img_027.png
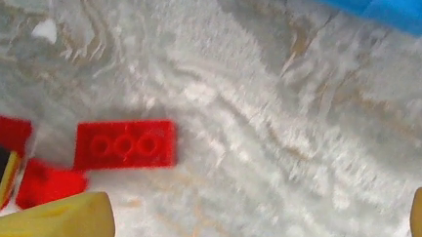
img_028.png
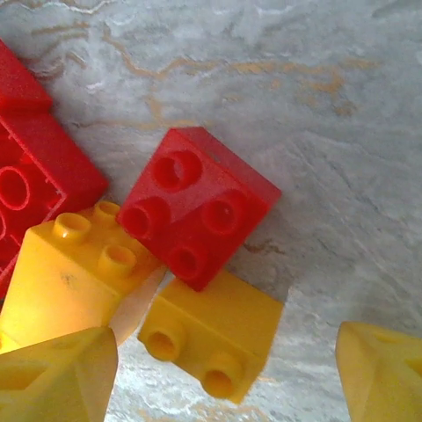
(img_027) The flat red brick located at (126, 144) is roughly 3 centimetres across.
